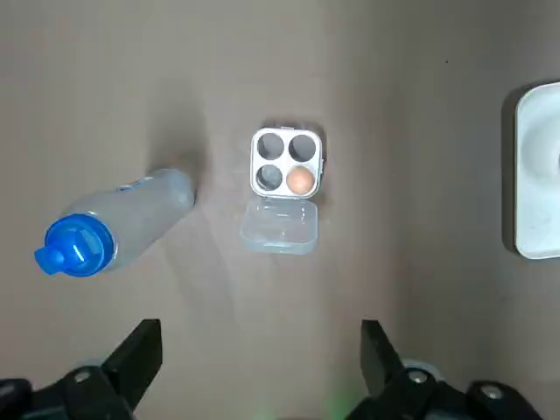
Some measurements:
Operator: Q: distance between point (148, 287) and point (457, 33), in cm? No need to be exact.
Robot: 64 centimeters
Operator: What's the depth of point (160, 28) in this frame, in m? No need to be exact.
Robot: 0.50 meters
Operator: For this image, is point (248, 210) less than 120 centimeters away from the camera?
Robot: yes
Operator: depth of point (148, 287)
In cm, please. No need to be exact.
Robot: 61 centimeters
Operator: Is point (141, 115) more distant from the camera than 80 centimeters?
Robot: no
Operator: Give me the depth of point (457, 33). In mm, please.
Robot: 475 millimeters
